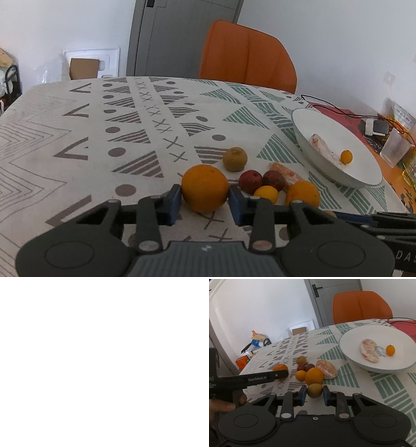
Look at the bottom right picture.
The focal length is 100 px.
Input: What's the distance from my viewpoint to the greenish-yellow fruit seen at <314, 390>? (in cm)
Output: 12.5 centimeters
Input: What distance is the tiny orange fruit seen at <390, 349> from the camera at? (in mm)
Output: 173 millimeters
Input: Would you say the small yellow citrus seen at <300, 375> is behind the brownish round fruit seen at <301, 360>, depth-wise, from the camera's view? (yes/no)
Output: no
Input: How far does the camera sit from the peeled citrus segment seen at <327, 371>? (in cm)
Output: 19.7 centimeters
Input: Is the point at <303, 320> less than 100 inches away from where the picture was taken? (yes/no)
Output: yes
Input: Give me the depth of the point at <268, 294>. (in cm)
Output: 126.6 centimeters
